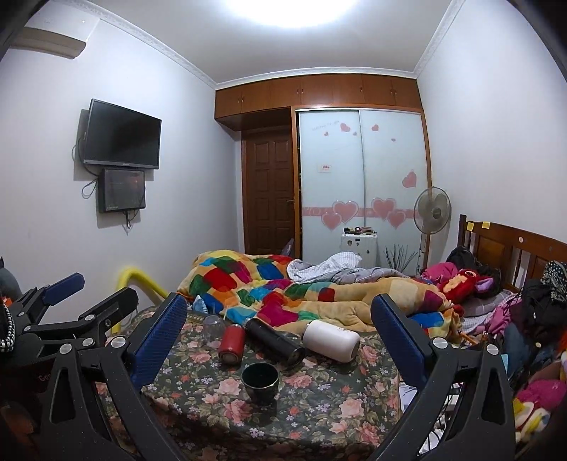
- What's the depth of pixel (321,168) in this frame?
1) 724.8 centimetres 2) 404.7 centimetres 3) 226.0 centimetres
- 3)
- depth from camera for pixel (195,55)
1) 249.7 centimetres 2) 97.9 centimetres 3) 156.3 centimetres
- 3)
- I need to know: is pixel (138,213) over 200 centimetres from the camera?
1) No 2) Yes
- 1)
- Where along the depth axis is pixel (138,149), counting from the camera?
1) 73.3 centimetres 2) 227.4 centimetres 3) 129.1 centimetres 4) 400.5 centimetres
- 3)
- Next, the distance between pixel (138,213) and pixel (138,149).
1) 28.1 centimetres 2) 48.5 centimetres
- 2)
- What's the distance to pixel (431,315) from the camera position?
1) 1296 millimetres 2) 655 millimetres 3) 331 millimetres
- 2)
